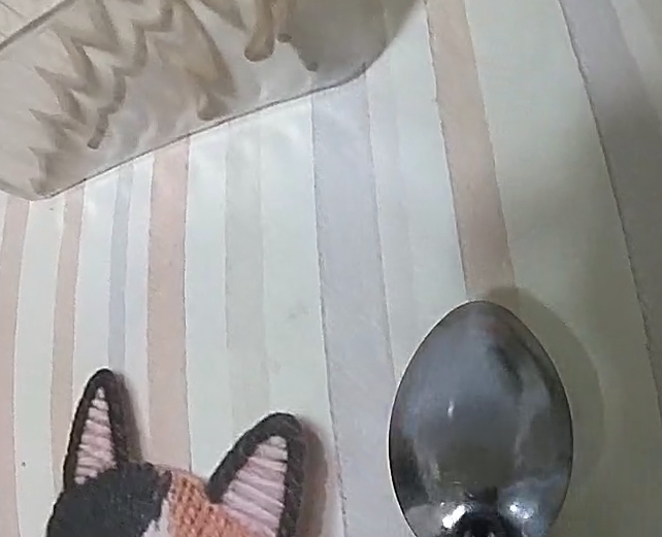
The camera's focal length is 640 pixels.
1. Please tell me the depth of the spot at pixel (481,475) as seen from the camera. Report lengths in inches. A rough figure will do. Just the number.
4
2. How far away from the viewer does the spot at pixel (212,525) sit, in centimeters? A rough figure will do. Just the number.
15
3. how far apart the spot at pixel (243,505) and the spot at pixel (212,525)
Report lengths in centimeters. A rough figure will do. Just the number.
1
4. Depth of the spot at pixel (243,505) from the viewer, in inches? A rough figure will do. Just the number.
6
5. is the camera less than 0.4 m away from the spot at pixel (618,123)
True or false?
true
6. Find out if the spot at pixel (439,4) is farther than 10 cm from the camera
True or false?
true
